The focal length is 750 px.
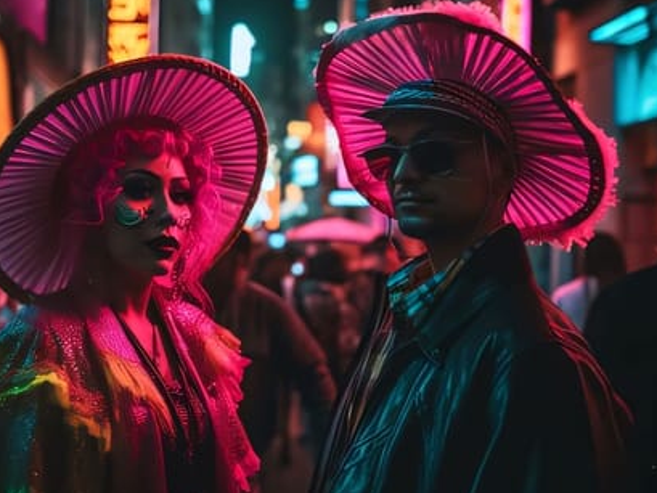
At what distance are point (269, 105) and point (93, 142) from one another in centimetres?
7804

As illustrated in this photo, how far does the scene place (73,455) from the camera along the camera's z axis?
1.88m

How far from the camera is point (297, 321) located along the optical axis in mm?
4349

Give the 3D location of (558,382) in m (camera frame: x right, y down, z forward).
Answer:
(0.45, 0.27, 1.52)

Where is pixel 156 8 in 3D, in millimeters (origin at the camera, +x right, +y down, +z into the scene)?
(-1418, -1962, 6122)

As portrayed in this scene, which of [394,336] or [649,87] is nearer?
[394,336]

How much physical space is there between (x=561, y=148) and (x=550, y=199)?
21 cm

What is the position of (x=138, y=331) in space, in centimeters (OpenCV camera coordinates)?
(-59, 27, 231)

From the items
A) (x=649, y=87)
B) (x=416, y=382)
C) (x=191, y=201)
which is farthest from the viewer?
(x=649, y=87)

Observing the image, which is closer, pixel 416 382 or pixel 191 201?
pixel 416 382

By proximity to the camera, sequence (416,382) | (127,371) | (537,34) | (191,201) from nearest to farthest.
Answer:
(416,382) → (127,371) → (191,201) → (537,34)

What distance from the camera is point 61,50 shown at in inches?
496

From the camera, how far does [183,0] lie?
42.8 meters

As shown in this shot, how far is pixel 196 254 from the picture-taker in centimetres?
265

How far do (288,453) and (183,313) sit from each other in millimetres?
4755

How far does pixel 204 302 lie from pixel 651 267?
1903mm

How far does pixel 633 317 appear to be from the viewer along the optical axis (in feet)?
10.6

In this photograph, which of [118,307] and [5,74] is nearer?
[118,307]

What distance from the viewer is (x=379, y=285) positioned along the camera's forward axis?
230cm

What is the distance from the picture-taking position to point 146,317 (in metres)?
2.45

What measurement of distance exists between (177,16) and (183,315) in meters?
39.1

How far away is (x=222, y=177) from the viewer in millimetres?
2723

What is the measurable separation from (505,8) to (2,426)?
8.26 meters
